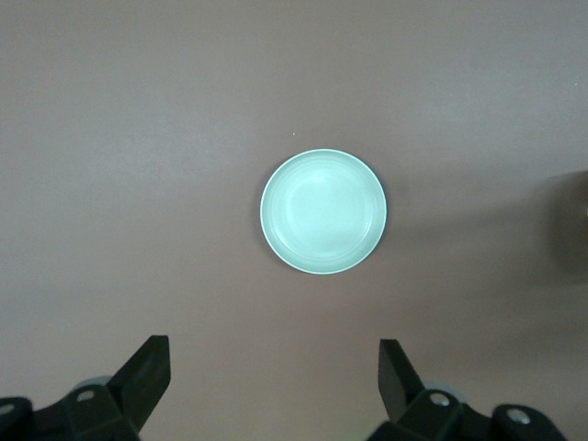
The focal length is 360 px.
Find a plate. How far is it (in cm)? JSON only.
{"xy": [323, 199], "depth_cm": 53.7}
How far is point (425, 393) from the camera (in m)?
0.098
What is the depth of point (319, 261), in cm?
54.6
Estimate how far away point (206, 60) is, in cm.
50.8
